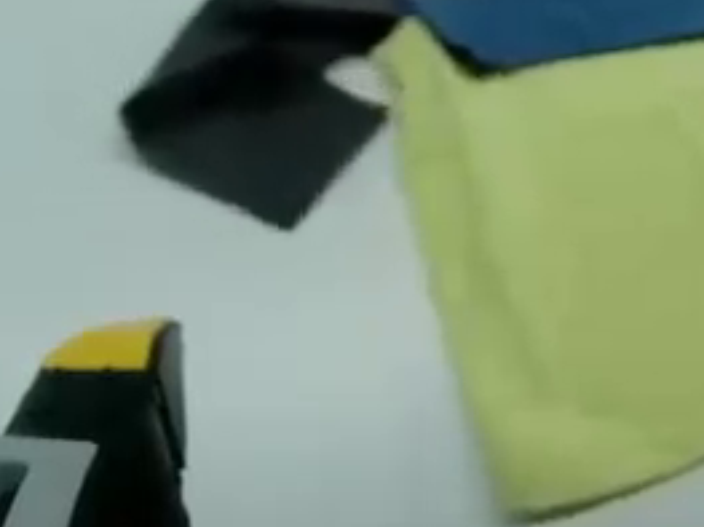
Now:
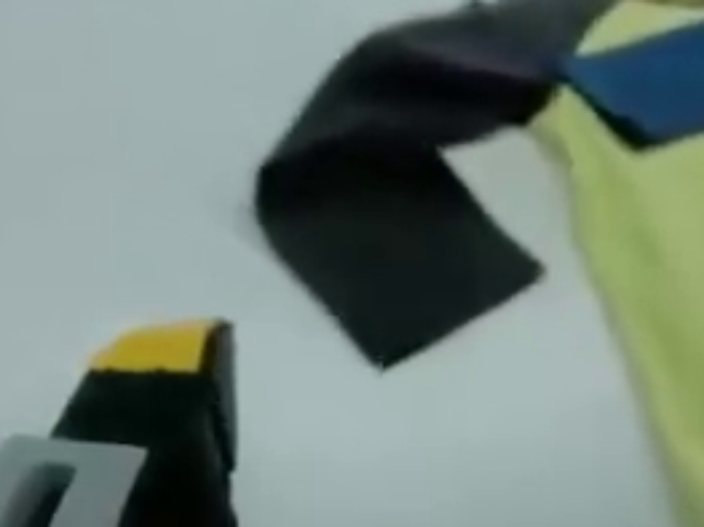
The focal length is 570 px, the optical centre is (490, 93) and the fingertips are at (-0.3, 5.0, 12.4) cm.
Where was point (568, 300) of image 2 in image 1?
[382, 222]
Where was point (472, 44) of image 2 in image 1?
out of view
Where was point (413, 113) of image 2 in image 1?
[266, 46]
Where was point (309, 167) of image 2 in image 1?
[165, 99]
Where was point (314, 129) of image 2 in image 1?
[174, 63]
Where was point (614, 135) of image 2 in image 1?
[453, 63]
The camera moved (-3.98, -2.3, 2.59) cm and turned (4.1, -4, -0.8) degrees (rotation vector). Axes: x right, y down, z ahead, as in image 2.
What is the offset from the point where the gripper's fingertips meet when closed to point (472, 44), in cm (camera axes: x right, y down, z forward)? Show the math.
In image 1: out of view, so can't triangulate
Depth by eye ≈ 36.8 cm
Right of the camera = (x − centre x) × depth / focal length = (472 − 490) × 36.8 / 570 = -1.2 cm
Down from the camera = (y − centre y) × depth / focal length = (44 − 93) × 36.8 / 570 = -3.2 cm
From the fingertips = (right, down, depth) − fingertips = (-1.2, -3.2, 36.8) − (-0.3, 5.0, 12.4) = (-0.9, -8.2, 24.4) cm
Is that point where the fingertips would close? no
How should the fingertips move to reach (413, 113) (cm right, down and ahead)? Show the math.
In image 1: (266, 46)
Lens distortion: too large to triangulate
Depth by eye ≈ 31.0 cm
Right of the camera = (x − centre x) × depth / focal length = (413 − 490) × 31.0 / 570 = -4.2 cm
Down from the camera = (y − centre y) × depth / focal length = (113 − 93) × 31.0 / 570 = 1.1 cm
From the fingertips = (right, down, depth) − fingertips = (-4.2, 1.1, 31.0) − (-0.3, 5.0, 12.4) = (-3.9, -3.9, 18.6) cm
Is that point where the fingertips would close? no
